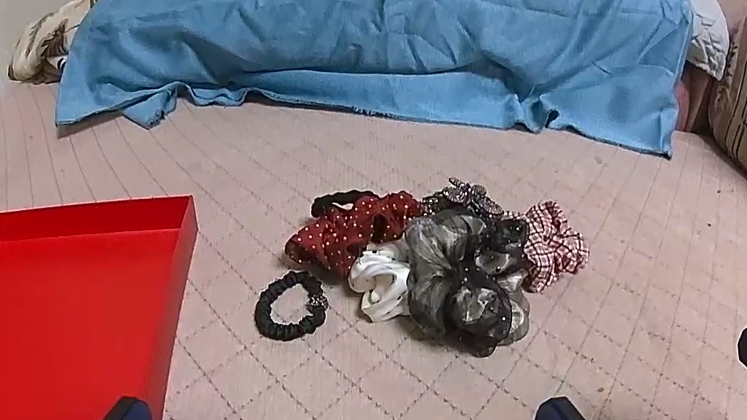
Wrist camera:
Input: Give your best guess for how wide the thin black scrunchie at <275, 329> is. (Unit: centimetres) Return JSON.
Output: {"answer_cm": 5.1}
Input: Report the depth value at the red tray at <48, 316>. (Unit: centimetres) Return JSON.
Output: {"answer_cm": 28.4}
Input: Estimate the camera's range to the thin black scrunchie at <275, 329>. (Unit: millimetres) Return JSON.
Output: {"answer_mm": 292}
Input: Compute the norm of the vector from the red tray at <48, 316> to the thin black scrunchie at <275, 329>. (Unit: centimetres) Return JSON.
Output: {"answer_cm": 17.9}
